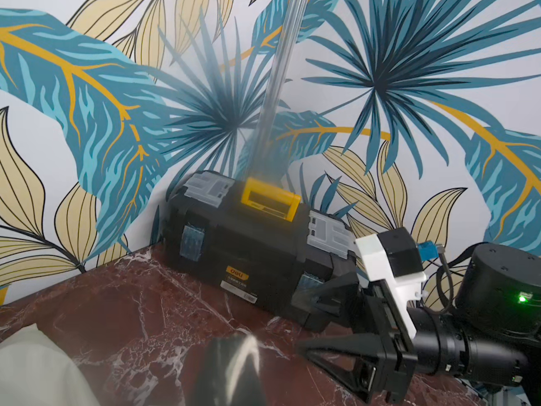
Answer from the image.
Check whether the distance from the camera to the spot at (137, 6) is below 1 m. Write 1 for yes and 0 for no.
Answer:
1
Give me the range from the camera to the spot at (84, 219). Reply in plain English.
Answer:
Estimated at 0.515 m.
How far is the spot at (101, 131) from where the picture was taken? Reply in plain English.
Answer:
Approximately 0.467 m.
What's the z-distance of the spot at (274, 65) from the camera? Reply in plain English.
Answer:
I'd say 0.783 m.
Estimate the distance that separates the spot at (274, 65) and the spot at (172, 21). Reply in plain English.
Answer:
Somewhere around 0.353 m.
which is nearer, the spot at (11, 54) or the spot at (172, 21)
Reply in plain English.
Answer:
Looks like the spot at (11, 54).
Distance of the spot at (316, 350) from the lens? Reply in plain English.
Answer:
I'd say 0.294 m.
Compute the norm of the vector from the spot at (316, 350) to the spot at (11, 54). Reply in plain English.
Answer:
0.508 m
